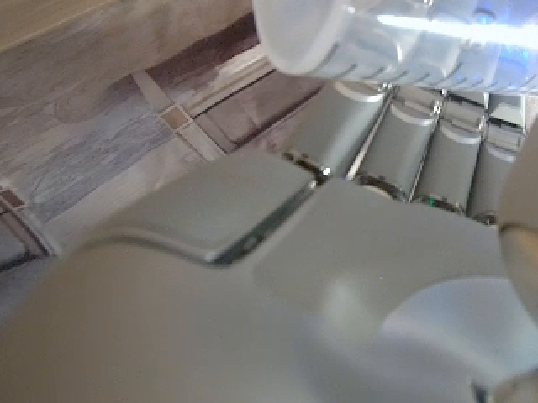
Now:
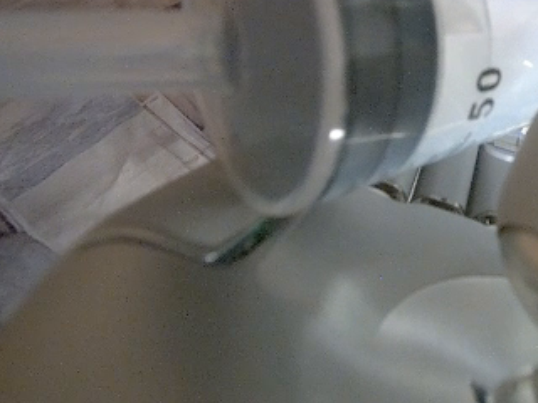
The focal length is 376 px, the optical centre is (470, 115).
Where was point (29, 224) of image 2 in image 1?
[60, 246]
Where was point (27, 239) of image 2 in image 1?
[57, 261]
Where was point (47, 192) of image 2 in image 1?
[79, 215]
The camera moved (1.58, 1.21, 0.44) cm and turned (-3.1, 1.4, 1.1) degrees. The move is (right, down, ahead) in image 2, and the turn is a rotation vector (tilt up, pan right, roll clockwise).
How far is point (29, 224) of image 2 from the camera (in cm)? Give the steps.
Match in image 1: (60, 246)
Lens distortion: small, but non-square pixels can throw off triangulation
Estimated depth ~ 40.6 cm
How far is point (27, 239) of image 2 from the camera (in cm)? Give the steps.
Match in image 1: (57, 261)
Lens distortion: small, but non-square pixels can throw off triangulation
Estimated depth ~ 40.4 cm
